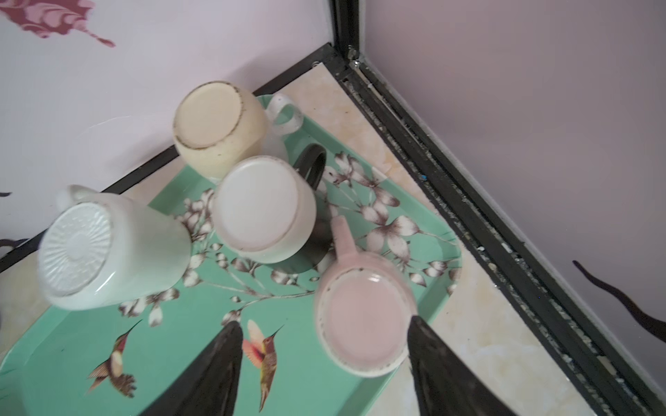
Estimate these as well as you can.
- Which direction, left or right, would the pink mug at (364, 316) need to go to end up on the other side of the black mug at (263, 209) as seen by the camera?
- Left.
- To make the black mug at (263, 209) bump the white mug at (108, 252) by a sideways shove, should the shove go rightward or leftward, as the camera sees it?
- Leftward.
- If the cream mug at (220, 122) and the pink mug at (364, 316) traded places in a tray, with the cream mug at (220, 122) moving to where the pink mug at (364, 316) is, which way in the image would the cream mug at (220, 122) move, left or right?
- Right.
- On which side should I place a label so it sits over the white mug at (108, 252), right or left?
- Left.
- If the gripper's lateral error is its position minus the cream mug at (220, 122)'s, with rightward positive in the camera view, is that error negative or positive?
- Positive.
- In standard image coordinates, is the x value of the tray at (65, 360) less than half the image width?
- Yes.
